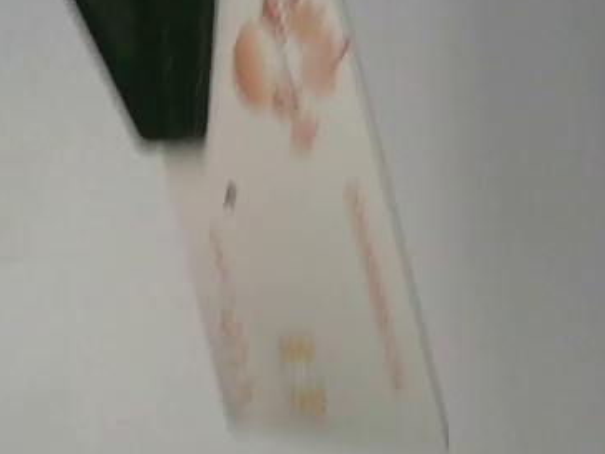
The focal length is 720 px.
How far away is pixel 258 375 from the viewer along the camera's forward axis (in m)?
0.112

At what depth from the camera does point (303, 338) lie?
0.101m

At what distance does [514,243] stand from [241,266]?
1.609 ft

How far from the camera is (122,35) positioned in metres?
0.117

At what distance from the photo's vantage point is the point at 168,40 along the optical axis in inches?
4.27

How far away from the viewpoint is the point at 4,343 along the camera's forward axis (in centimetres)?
54.0

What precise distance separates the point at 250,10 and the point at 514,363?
1.651ft

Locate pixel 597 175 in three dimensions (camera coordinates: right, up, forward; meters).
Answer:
(0.228, 0.040, 0.578)

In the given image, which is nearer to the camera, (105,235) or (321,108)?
(321,108)

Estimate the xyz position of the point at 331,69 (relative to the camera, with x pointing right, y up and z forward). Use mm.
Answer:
(3, 19, 89)

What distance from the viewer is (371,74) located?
0.587 meters

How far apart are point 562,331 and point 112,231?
0.355 m

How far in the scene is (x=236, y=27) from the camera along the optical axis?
107mm

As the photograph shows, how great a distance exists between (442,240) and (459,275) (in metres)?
0.030

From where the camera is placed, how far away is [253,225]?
0.349 feet

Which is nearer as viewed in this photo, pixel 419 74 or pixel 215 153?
pixel 215 153

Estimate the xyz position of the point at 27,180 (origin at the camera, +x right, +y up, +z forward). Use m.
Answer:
(-0.218, 0.037, 0.557)

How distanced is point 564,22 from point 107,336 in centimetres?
43.8

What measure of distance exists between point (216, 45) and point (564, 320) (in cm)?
50.9

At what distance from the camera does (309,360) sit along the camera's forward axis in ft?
0.329

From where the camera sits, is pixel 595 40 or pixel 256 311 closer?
pixel 256 311

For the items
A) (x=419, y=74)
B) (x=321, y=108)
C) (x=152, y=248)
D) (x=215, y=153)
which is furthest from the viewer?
(x=419, y=74)

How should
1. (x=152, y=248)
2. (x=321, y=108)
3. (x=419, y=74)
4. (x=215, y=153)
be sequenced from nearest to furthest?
(x=321, y=108)
(x=215, y=153)
(x=152, y=248)
(x=419, y=74)
